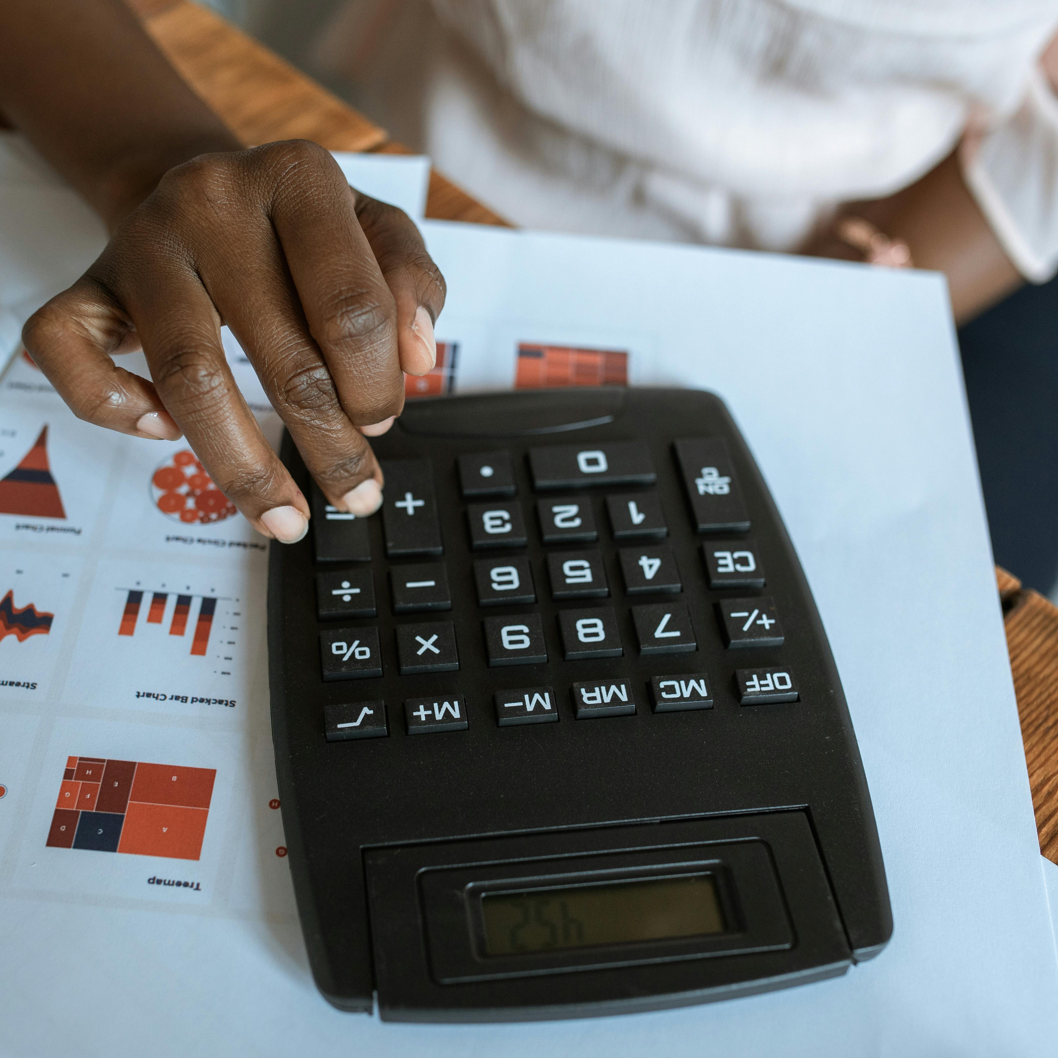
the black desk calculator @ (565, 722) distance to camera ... 31 centimeters
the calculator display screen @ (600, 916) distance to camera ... 29 centimeters
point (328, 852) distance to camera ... 29 centimeters
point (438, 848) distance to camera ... 29 centimeters
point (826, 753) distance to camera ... 31 centimeters
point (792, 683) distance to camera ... 32 centimeters
